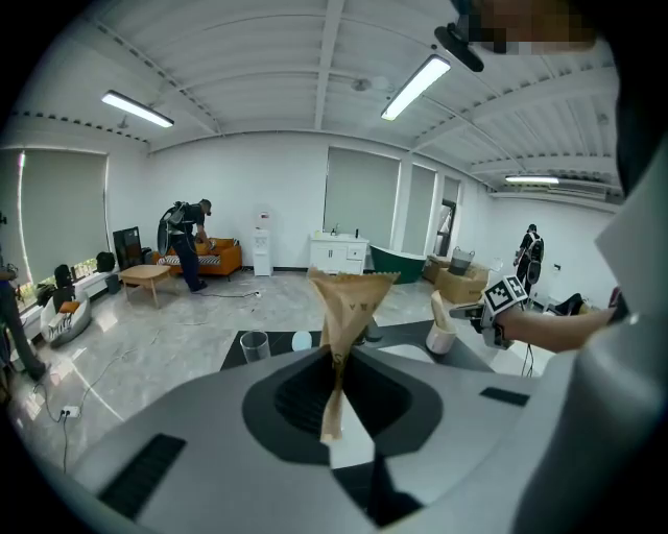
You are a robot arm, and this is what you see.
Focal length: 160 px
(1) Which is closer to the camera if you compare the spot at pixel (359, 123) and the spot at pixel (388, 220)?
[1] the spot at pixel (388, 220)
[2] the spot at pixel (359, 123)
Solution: [2] the spot at pixel (359, 123)
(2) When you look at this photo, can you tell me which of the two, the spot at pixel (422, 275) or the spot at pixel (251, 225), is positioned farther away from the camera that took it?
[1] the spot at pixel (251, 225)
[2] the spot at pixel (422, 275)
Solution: [2] the spot at pixel (422, 275)
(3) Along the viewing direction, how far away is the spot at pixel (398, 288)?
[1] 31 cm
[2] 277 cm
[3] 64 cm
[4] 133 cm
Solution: [2] 277 cm
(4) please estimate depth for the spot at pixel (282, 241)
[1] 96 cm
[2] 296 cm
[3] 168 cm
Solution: [2] 296 cm
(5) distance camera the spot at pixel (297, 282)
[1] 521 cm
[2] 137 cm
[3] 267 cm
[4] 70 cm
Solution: [3] 267 cm
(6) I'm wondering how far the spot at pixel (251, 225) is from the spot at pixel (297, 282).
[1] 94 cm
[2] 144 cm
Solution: [2] 144 cm
